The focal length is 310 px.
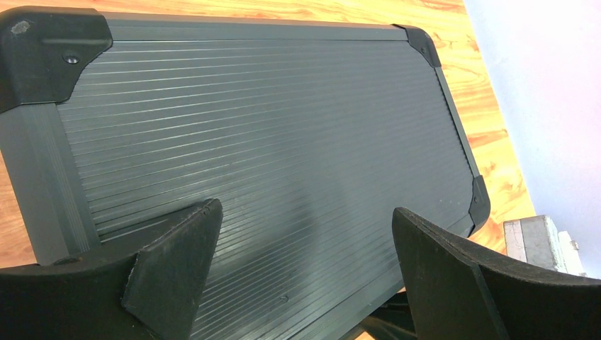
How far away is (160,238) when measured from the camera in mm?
94

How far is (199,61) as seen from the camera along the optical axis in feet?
0.531

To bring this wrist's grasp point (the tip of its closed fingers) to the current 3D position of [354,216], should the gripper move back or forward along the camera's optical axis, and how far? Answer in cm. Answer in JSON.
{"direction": "forward", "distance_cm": 5.0}

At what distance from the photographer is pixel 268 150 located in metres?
0.174

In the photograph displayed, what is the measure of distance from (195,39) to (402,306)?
210mm

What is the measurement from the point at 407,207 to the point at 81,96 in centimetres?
20.7

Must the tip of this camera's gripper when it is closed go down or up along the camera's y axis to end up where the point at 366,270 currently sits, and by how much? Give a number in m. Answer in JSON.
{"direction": "down", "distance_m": 0.044}

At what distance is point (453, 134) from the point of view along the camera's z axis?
0.286 metres

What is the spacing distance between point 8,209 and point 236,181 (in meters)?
0.145

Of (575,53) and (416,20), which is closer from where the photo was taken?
(416,20)

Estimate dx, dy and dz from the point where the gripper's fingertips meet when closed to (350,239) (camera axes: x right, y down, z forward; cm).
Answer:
(2.9, 2.4, 4.5)

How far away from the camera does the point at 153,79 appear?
0.482 feet

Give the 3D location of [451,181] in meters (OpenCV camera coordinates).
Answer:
(0.129, 0.008, 0.269)

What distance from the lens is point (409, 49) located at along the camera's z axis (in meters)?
0.274

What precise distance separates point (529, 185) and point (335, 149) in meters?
0.632

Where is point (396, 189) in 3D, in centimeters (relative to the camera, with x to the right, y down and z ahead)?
(6.7, 1.2, 22.8)

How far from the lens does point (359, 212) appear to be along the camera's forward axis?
203mm

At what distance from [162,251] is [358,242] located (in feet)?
0.432

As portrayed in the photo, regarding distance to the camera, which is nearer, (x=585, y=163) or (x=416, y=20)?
(x=416, y=20)

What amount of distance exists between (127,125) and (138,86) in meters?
0.020

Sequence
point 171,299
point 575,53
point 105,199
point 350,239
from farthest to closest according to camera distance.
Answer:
point 575,53 → point 350,239 → point 105,199 → point 171,299

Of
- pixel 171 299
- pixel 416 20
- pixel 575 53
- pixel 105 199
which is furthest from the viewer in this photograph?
pixel 575 53

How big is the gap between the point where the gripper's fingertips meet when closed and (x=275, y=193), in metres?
0.029

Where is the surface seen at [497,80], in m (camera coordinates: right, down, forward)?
(0.409, -0.198, 0.646)

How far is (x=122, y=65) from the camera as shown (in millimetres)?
140

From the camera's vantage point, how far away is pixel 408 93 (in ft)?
0.853

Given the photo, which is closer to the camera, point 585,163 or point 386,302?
point 386,302
